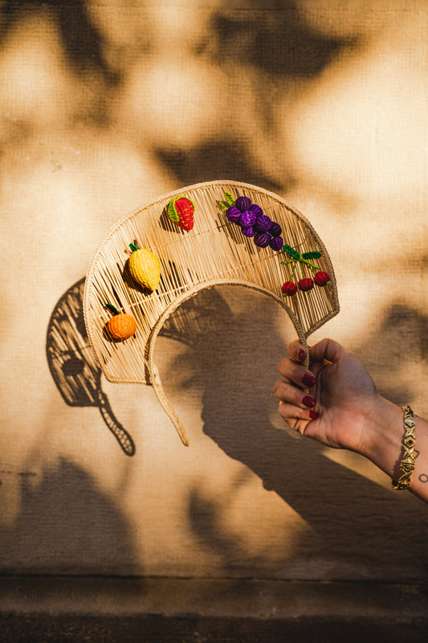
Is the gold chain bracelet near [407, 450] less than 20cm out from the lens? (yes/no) no
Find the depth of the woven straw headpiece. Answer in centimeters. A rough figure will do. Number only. 47
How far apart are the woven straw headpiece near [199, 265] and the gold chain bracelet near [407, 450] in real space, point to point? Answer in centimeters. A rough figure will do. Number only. 22
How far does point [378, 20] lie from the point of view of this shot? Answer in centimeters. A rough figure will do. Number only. 58
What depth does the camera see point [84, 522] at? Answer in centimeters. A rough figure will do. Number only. 58
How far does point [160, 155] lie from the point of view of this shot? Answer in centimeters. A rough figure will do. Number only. 58
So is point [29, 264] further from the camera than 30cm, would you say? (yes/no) yes
